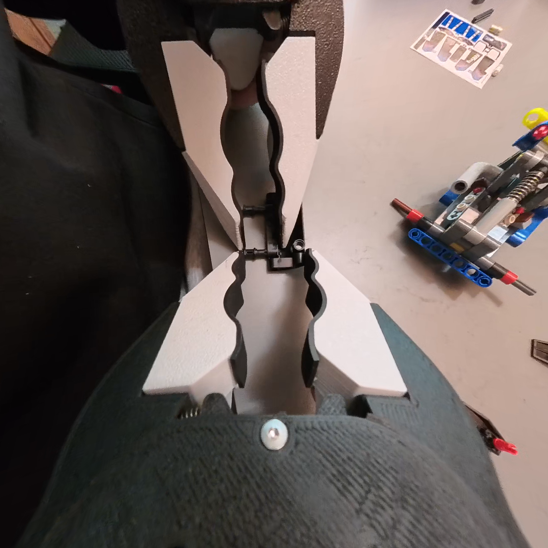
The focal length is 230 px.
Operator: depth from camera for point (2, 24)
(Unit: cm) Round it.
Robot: Approx. 11 centimetres
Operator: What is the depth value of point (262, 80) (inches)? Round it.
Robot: Approx. 4 inches
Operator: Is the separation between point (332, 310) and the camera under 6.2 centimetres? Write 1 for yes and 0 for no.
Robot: 0
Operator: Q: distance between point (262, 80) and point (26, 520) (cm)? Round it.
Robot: Approx. 22 centimetres
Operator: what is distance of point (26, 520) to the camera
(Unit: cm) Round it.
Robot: Approx. 10 centimetres
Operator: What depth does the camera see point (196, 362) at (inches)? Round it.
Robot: Approx. 3 inches
